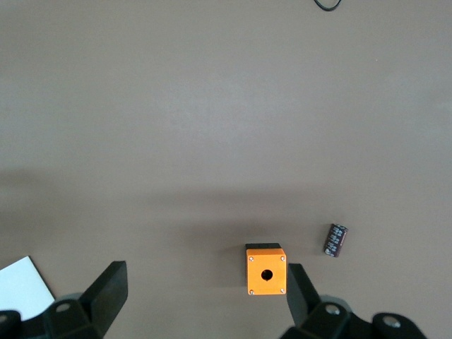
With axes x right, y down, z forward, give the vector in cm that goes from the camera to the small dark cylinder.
(21.9, 14.1, 54.5)
